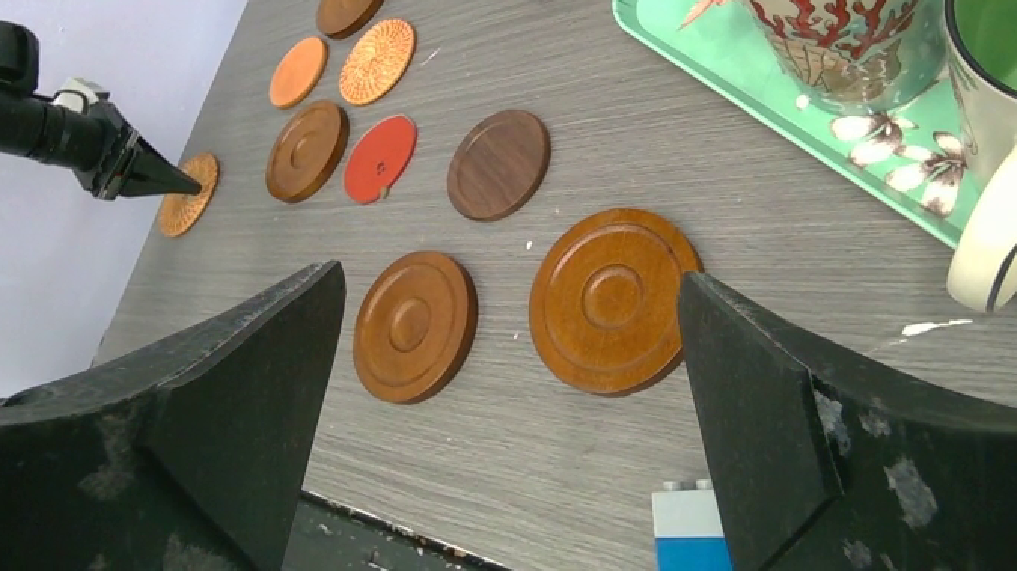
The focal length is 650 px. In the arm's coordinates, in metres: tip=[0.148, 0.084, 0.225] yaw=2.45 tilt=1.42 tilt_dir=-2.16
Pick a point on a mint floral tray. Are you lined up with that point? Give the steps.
Mint floral tray: pixel (892, 149)
Going straight down, the gripper lands at: (781, 432)
Error right in the picture ≈ 0.081 m
Error up in the picture ≈ 0.127 m
Picture right, in the arm's axes = (cos(yaw), sin(yaw)) = (cos(2.45), sin(2.45)) = (-0.770, 0.638)
Picture up, in the arm's axes = (-sin(yaw), cos(yaw)) = (-0.638, -0.770)
Move = error right × picture right + error up × picture up = 0.081 × (-0.770, 0.638) + 0.127 × (-0.638, -0.770) = (-0.143, -0.046) m
New position = tip + move = (0.148, 0.084) + (-0.143, -0.046) = (0.005, 0.038) m
Length of the move = √((-0.143)² + (-0.046)²) = 0.150 m
Lined up (within 0.02 m)? 0.150 ≥ 0.02, so no
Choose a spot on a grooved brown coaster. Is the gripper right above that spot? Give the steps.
Grooved brown coaster: pixel (497, 170)
Going straight down, the gripper lands at: (781, 432)
Error right in the picture ≈ -0.162 m
Error up in the picture ≈ 0.200 m
Picture right, in the arm's axes = (cos(yaw), sin(yaw)) = (cos(2.45), sin(2.45)) = (-0.770, 0.638)
Picture up, in the arm's axes = (-sin(yaw), cos(yaw)) = (-0.638, -0.770)
Move = error right × picture right + error up × picture up = -0.162 × (-0.770, 0.638) + 0.200 × (-0.638, -0.770) = (-0.003, -0.257) m
New position = tip + move = (0.148, 0.084) + (-0.003, -0.257) = (0.145, -0.173) m
Length of the move = √((-0.003)² + (-0.257)²) = 0.257 m
Lined up (within 0.02 m)? 0.257 ≥ 0.02, so no
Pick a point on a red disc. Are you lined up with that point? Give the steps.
Red disc: pixel (387, 145)
Going straight down, the gripper lands at: (781, 432)
Error right in the picture ≈ -0.284 m
Error up in the picture ≈ 0.272 m
Picture right, in the arm's axes = (cos(yaw), sin(yaw)) = (cos(2.45), sin(2.45)) = (-0.770, 0.638)
Picture up, in the arm's axes = (-sin(yaw), cos(yaw)) = (-0.638, -0.770)
Move = error right × picture right + error up × picture up = -0.284 × (-0.770, 0.638) + 0.272 × (-0.638, -0.770) = (0.045, -0.391) m
New position = tip + move = (0.148, 0.084) + (0.045, -0.391) = (0.193, -0.307) m
Length of the move = √(0.045² + (-0.391)²) = 0.394 m
Lined up (within 0.02 m)? 0.394 ≥ 0.02, so no
